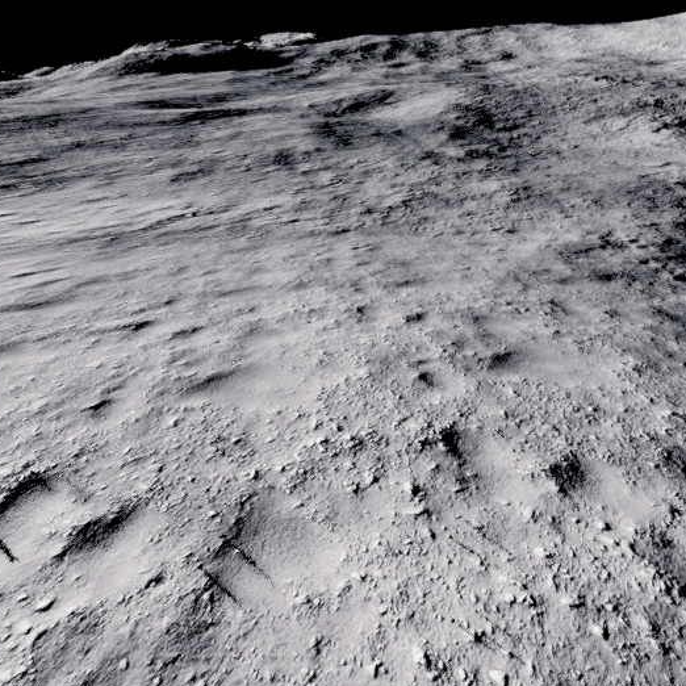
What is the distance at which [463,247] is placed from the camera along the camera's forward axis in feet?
45.2

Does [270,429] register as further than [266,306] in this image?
No

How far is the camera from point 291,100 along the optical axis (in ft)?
218

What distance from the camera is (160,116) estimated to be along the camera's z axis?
2090 inches

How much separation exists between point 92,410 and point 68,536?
1944 millimetres

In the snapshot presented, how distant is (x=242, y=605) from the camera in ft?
9.40

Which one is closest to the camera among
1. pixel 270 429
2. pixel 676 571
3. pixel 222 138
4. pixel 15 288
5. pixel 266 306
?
pixel 676 571

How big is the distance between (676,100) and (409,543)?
215 ft

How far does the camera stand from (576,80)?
64787 millimetres

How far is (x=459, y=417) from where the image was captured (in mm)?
4899

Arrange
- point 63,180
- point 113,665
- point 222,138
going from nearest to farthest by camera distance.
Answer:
1. point 113,665
2. point 63,180
3. point 222,138

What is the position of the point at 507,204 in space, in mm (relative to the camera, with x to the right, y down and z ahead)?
(8073, -6897, 20828)

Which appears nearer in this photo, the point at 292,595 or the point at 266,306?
the point at 292,595

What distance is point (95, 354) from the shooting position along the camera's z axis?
6.40 meters

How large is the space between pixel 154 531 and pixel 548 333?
6.68 meters

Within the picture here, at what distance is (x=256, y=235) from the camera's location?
595 inches

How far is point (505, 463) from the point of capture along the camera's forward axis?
166 inches

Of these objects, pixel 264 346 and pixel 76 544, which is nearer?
pixel 76 544

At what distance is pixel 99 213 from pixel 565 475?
2191cm

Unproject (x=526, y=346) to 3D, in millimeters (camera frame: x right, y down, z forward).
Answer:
(2884, 24, 6890)

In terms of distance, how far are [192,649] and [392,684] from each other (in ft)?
3.87

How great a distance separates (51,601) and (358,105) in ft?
224

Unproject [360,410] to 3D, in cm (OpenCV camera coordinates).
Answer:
(19, 76, 494)
